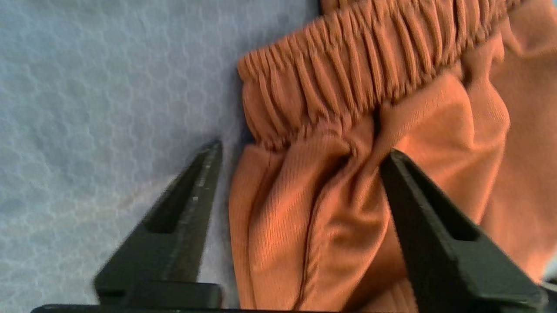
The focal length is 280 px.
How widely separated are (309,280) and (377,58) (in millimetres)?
102

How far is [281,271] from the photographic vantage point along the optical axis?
128mm

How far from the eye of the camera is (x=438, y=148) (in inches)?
5.44

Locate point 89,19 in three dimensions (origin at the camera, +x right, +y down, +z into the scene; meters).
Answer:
(-0.070, -0.051, 0.103)

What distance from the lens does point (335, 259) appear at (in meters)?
0.131

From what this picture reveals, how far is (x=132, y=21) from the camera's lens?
0.361 ft

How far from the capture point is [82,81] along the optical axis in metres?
0.105

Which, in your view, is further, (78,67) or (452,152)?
(452,152)

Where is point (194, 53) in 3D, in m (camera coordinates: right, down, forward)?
(-0.037, -0.046, 0.122)

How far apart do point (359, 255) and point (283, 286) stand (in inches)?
1.49

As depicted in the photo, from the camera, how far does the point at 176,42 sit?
11.9cm

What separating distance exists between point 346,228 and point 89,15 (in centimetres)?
13.3

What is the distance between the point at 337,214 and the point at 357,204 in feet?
0.034

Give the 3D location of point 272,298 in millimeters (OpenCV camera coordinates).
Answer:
(-4, 64, 129)

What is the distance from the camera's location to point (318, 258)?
0.417 feet

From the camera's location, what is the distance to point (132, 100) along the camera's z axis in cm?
11.5

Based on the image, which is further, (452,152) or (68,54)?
(452,152)

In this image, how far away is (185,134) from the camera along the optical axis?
127 mm

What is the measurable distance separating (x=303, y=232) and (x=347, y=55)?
79mm

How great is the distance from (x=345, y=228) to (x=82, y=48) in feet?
0.420
